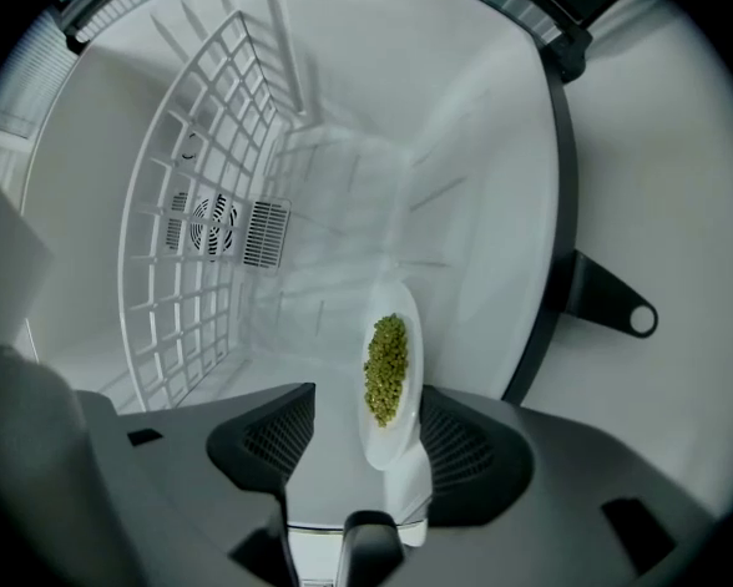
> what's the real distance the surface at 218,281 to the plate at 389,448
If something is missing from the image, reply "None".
~237 millimeters
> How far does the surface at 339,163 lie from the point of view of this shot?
~224 millimeters
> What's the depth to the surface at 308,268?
~247 millimeters
